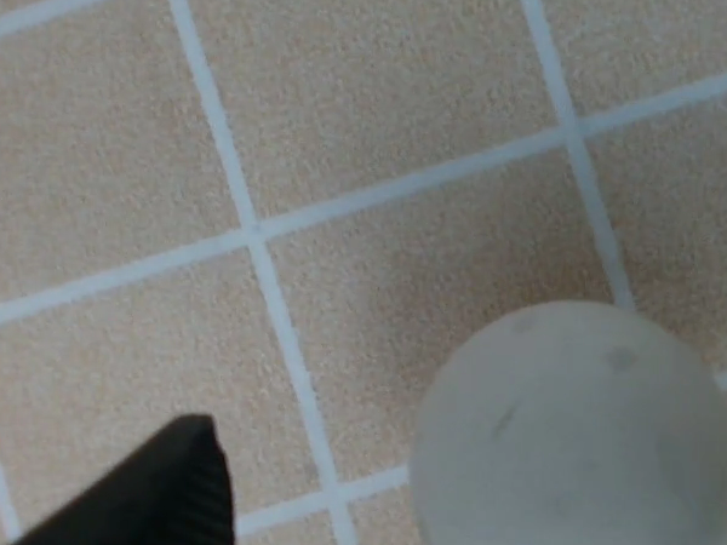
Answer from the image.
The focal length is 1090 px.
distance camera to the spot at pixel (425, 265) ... 15 cm.
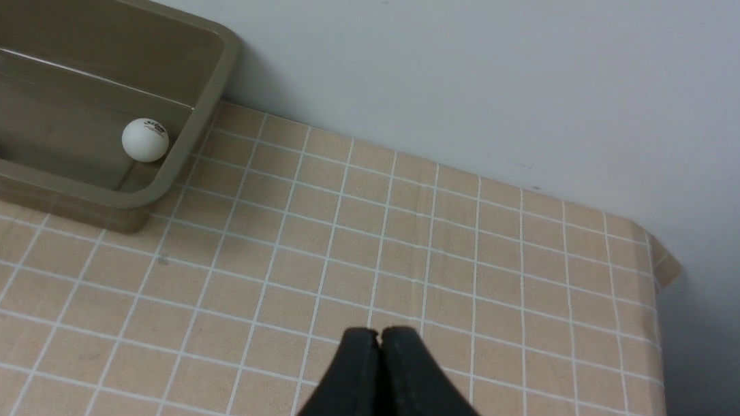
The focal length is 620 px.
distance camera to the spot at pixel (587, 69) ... 55 cm.
